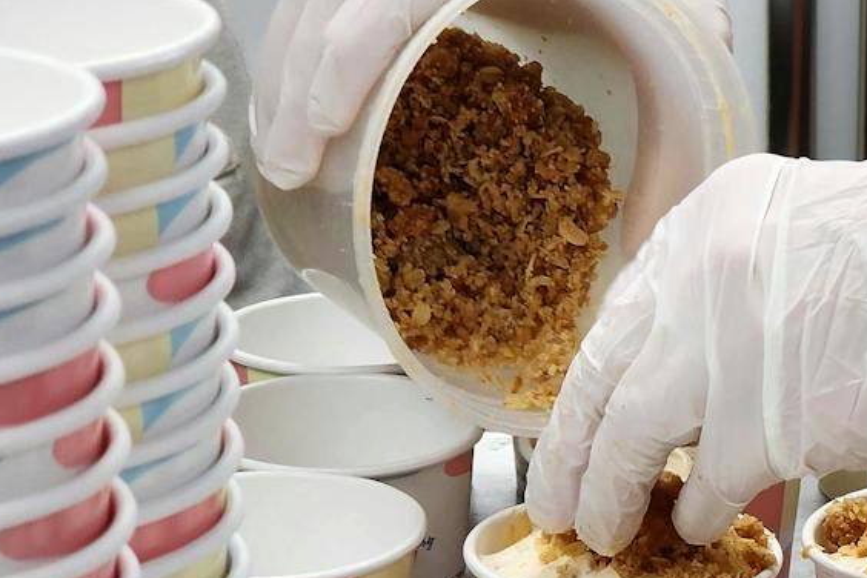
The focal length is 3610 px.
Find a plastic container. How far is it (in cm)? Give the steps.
Position in the image: (587, 60)
Endpoints: (315, 289), (692, 22)
Size in the image = sqrt((692 - 315)^2 + (289 - 22)^2) = 462 px
Physical size ≈ 14.3 cm
Distance = focal length * physical size / size in the image = 3610 * 14.3 / 462 = 111.7 cm
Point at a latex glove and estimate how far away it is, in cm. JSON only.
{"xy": [841, 326], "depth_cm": 101.4}
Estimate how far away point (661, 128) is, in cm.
113.3
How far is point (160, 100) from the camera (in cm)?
65.6
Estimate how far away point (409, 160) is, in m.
1.099
